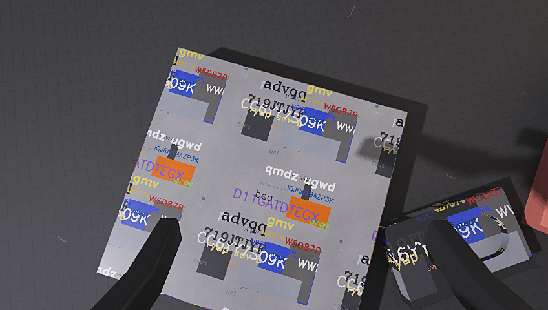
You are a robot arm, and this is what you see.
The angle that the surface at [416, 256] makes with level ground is 0 deg.
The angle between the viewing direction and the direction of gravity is 8 deg.
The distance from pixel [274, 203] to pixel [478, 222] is 16.8 cm.
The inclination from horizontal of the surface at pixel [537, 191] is 90 deg.
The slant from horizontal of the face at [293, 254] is 0 deg.
